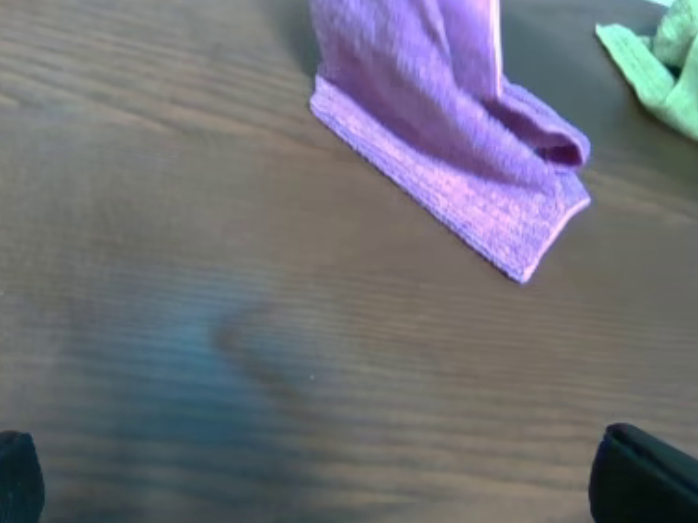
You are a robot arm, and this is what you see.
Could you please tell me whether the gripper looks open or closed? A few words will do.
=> Open, with fingers apart
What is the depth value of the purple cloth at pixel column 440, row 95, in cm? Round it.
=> 31 centimetres.
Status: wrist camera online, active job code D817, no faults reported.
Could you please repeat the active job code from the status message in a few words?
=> Job code D817
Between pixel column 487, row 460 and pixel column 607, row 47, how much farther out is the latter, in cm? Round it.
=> 30 centimetres.
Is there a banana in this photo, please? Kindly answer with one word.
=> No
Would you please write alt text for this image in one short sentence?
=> A purple cloth and part of a green one lie on a dark wood-grain surface, with dark gripper tips at the lower corners.
